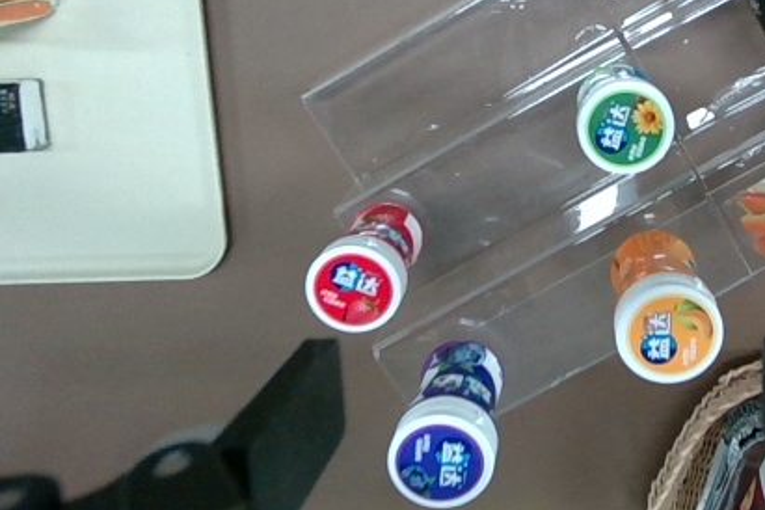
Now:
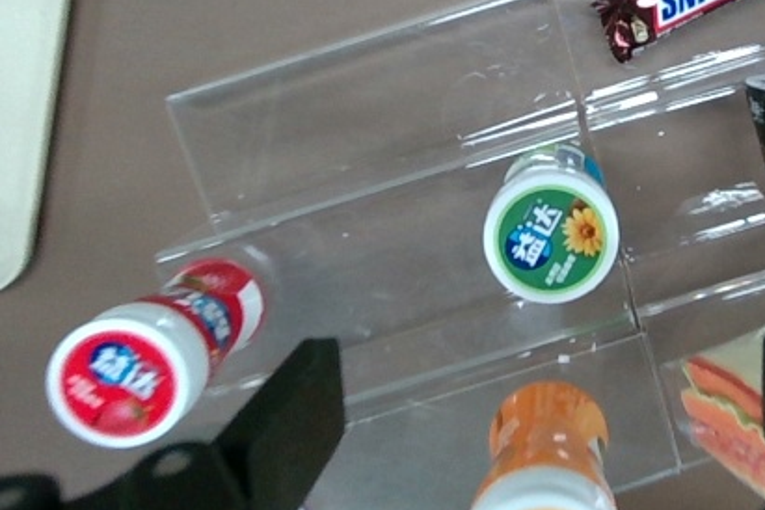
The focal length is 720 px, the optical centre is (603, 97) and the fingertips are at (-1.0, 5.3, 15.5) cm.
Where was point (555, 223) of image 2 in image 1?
[626, 116]
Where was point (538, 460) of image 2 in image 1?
[651, 272]
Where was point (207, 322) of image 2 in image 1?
[395, 242]
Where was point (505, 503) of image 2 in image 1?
[637, 298]
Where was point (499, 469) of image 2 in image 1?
[627, 285]
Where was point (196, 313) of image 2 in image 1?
[386, 237]
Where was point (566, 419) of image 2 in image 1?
[663, 249]
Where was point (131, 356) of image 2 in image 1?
[357, 269]
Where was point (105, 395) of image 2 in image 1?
[346, 299]
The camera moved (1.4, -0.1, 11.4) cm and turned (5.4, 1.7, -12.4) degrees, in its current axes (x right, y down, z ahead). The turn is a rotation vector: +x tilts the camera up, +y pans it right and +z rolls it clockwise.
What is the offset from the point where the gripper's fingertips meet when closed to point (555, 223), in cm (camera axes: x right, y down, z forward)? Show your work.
Match in image 1: (626, 116)
Lens distortion: small
Corrected for the turn = (626, 116) rotated by (-5.4, -1.7, 12.4) degrees = (593, 186)
Disparity in x = 593 - 555 = 38 px
Pixels from centre = 593 - 603 = -10 px
Depth = (focal length · move right - pixels from centre · move ahead) / disparity = (720 · 1.4 - (-10) · 11.4) / 38 = (1008 - (-114)) / 38 = 1122 / 38 = 29.5 cm
Right of the camera = (x - centre x) · depth / focal length = (555 - 603) · 29.5 / 720 = -2.0 cm
Down from the camera = (y - centre y) · depth / focal length = (223 - 97) · 29.5 / 720 = 5.2 cm
From the fingertips = (right, down, depth) - fingertips = (-2.0, 5.2, 29.5) - (-1.0, 5.3, 15.5) = (-1.0, -0.1, 14.0) cm
Between the fingers? no
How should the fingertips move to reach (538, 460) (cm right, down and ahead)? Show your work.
Match in image 1: (651, 272)
Lens distortion: small
Corrected for the turn = (651, 272) rotated by (-5.4, -1.7, 12.4) degrees = (584, 349)
Disparity in y = 349 - 460 = -111 px
Pixels from centre = 349 - 97 = 252 px
Depth = (focal length · move down - pixels from centre · move ahead) / disparity = (720 · (-0.1) - 252 · 11.4) / (-111) = (-72 - 2872.8) / (-111) = -2944.8 / (-111) = 26.5 cm
Right of the camera = (x - centre x) · depth / focal length = (538 - 603) · 26.5 / 720 = -2.4 cm
Down from the camera = (y - centre y) · depth / focal length = (460 - 97) · 26.5 / 720 = 13.4 cm
From the fingertips = (right, down, depth) - fingertips = (-2.4, 13.4, 26.5) - (-1.0, 5.3, 15.5) = (-1.4, 8.1, 11.0) cm
Between the fingers? no
